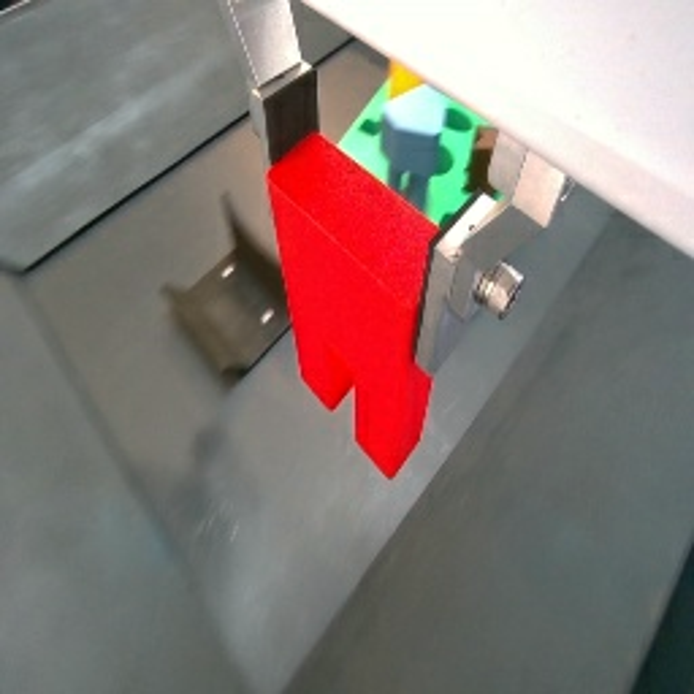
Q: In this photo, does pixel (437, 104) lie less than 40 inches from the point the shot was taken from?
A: Yes
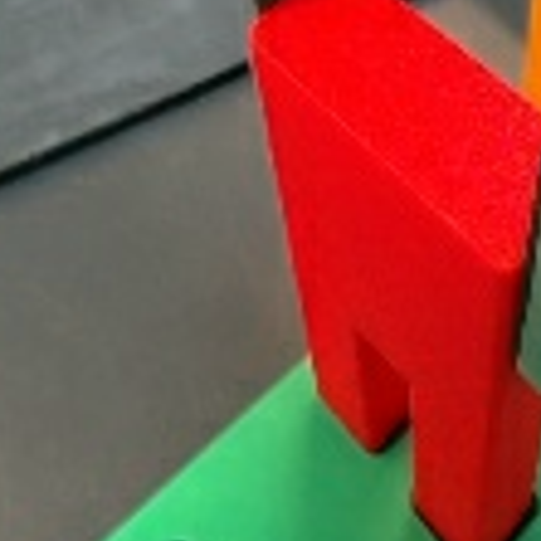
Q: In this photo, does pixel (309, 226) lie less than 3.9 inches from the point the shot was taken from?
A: No
